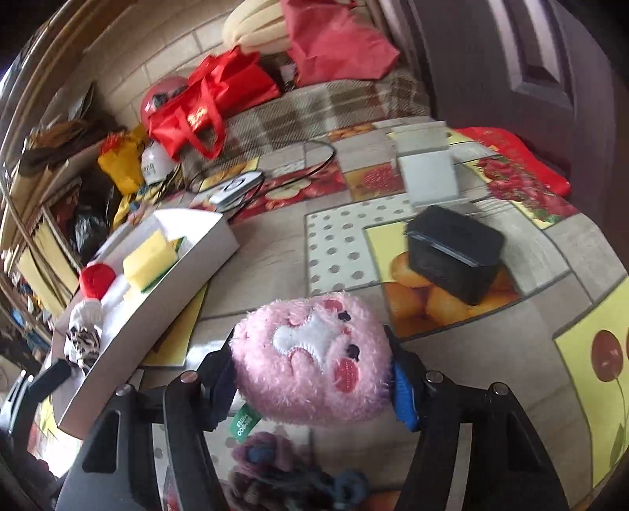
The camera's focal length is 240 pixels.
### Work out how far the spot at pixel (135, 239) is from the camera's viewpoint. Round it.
34 cm

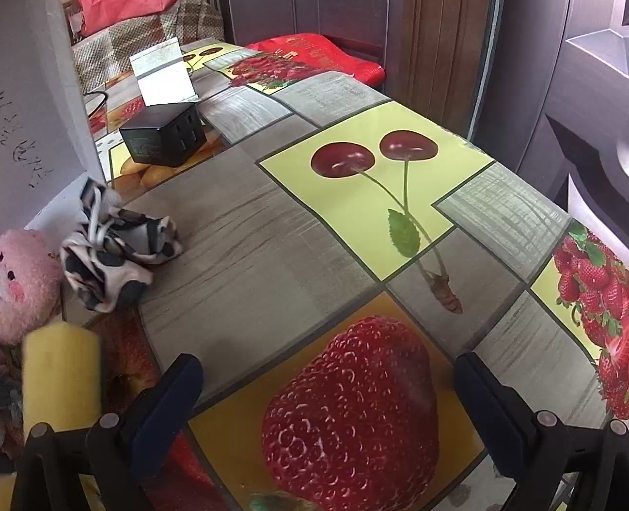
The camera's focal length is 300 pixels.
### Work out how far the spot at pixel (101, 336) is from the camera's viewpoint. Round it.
12 cm

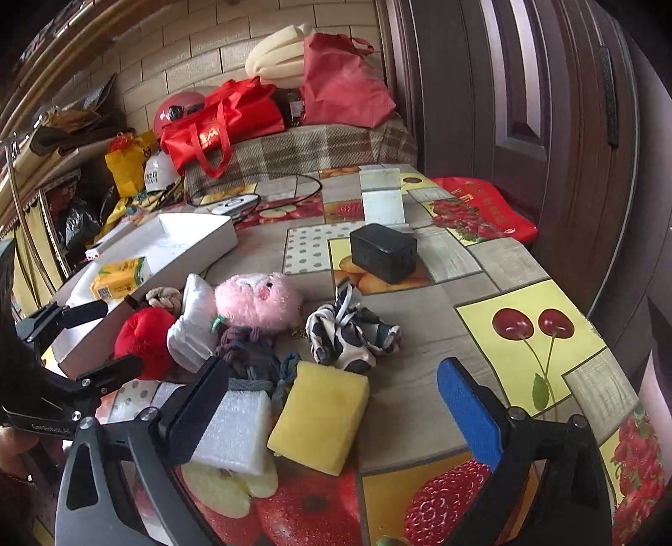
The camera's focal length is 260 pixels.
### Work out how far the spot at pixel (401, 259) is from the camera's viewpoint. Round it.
24 cm

